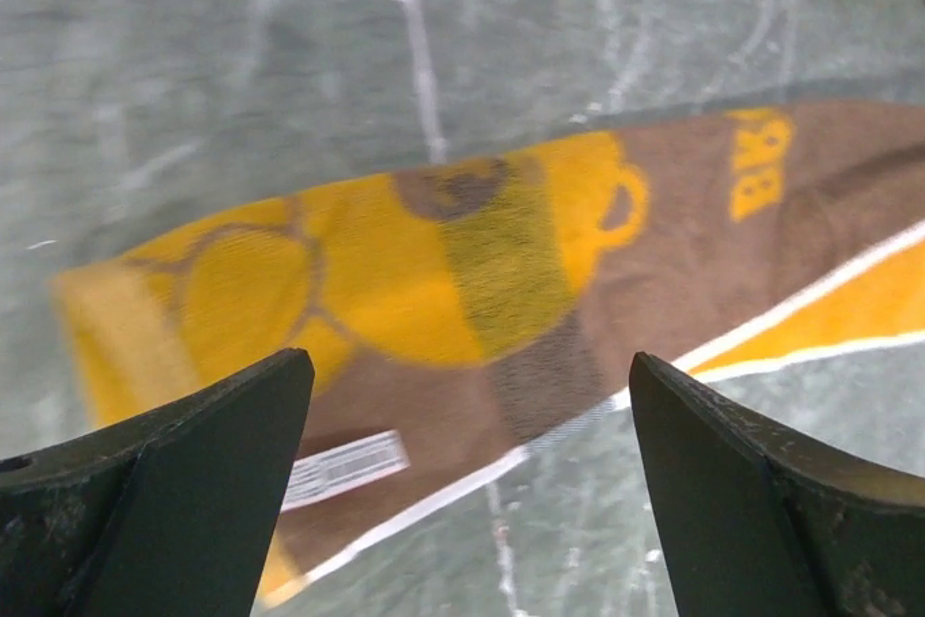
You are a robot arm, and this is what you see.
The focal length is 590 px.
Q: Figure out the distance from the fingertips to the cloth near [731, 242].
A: 20.5 centimetres.
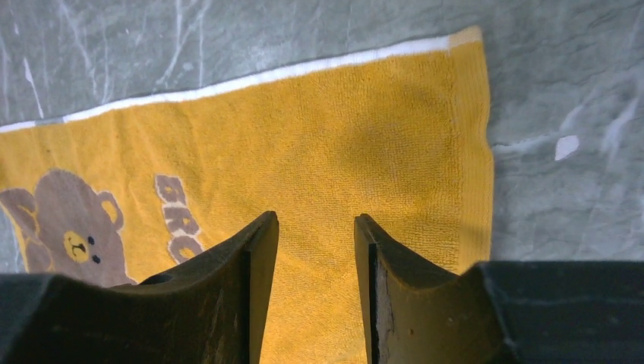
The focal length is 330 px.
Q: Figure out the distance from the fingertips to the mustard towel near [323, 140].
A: 5.3 centimetres.
